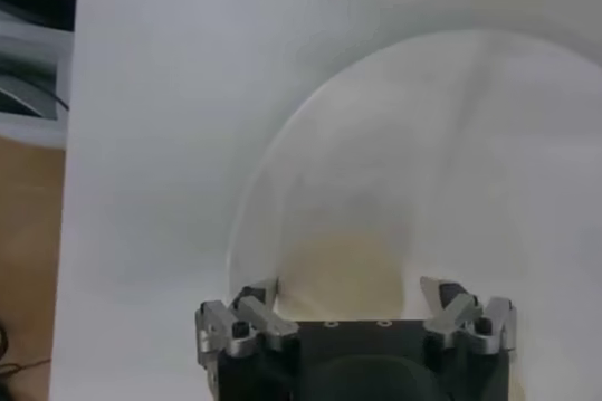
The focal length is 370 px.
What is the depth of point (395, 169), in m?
0.232
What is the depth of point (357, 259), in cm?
23.5
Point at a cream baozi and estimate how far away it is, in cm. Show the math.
Location: (341, 269)
Endpoints: (279, 275), (401, 275)
Size in the image = 401 - 279 = 122 px
Physical size ≈ 8.1 cm
Distance = focal length * physical size / size in the image = 370 * 8.1 / 122 = 24.6 cm
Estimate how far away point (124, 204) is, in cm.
22.1
